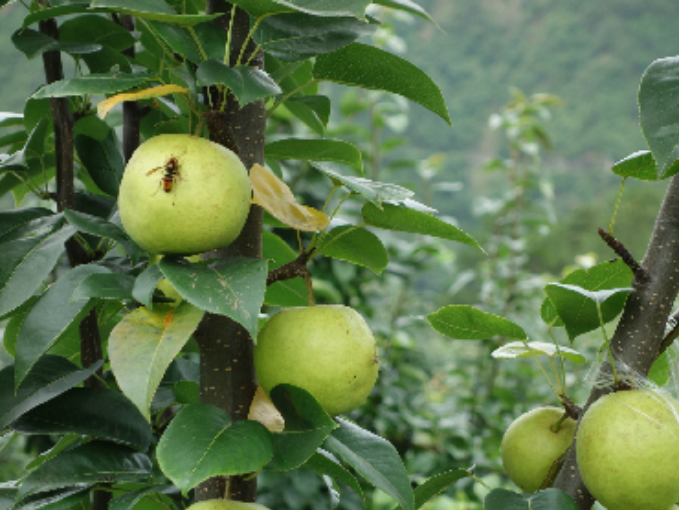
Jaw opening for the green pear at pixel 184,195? Around 2.9 in
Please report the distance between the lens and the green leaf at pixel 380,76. Around 24.4 in
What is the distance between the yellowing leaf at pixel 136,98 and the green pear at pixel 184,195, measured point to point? Around 2.6 in
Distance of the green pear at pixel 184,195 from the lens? Around 20.6 in
